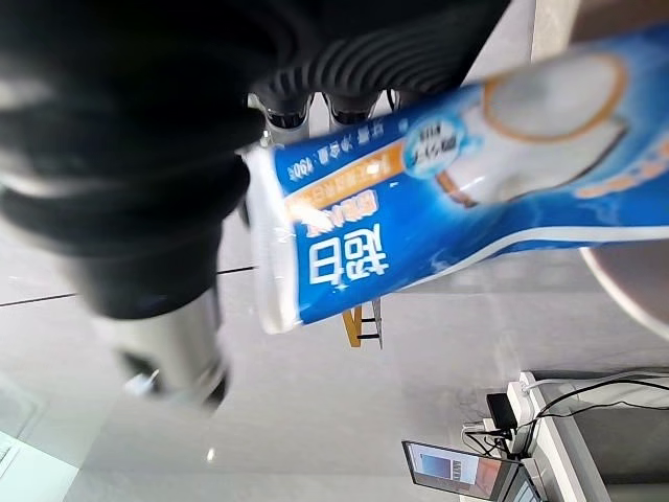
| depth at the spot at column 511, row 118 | 9 cm |
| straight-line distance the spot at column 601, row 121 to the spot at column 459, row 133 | 3 cm |
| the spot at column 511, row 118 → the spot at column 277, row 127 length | 8 cm |
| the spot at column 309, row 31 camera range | 6 cm |
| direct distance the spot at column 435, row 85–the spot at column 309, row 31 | 3 cm |
